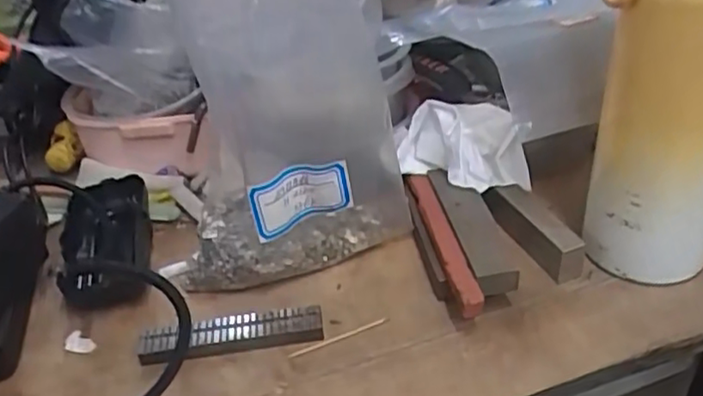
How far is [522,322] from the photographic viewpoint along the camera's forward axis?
354mm

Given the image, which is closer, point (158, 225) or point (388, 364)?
point (388, 364)

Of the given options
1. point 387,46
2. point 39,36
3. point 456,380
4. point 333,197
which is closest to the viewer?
point 456,380

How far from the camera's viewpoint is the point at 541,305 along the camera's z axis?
1.189ft

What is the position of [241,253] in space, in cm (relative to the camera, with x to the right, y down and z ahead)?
(-6.5, 3.3, 38.1)

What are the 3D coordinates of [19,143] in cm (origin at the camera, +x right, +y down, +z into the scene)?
(-24.8, -4.1, 48.2)

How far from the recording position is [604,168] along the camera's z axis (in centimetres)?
35.6

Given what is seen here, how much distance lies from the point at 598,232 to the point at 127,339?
0.892 feet

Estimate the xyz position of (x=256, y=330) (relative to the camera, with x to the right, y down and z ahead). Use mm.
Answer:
(-52, 72, 353)

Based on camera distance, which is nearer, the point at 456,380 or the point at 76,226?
the point at 456,380

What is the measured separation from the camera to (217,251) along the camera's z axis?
0.385 meters

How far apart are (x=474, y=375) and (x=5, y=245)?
0.859 ft

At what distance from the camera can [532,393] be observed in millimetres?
316

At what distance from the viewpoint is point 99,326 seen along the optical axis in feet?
1.217

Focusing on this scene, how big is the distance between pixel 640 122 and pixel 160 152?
343mm

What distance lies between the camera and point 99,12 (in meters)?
0.443

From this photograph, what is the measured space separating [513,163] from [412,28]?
106 mm

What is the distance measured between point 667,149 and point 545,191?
0.453ft

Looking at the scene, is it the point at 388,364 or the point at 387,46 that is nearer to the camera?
the point at 388,364

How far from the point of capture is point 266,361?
0.343 m

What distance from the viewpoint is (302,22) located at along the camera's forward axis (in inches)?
19.89

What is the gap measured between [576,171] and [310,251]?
0.198 m

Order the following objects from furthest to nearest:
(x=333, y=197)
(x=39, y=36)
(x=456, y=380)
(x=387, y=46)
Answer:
(x=39, y=36) > (x=387, y=46) > (x=333, y=197) > (x=456, y=380)
